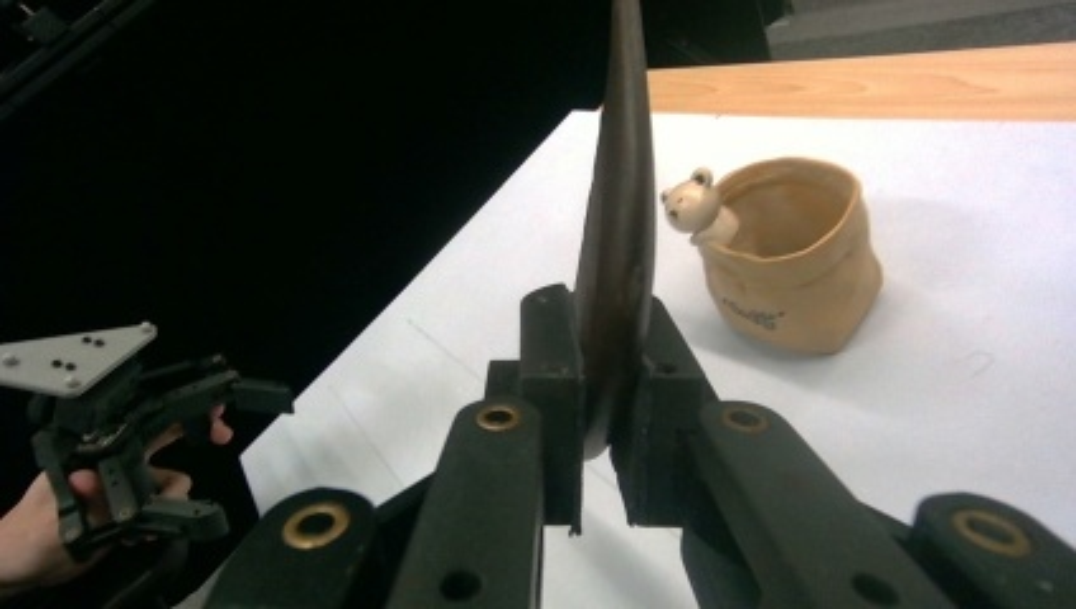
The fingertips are 7.3 inches off the work surface.
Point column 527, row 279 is 0.0 inches above the work surface.
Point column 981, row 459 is 0.0 inches above the work surface.
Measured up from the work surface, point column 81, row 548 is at 5.4 inches.
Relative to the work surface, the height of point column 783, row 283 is 2.4 inches.
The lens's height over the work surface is 10.3 inches.
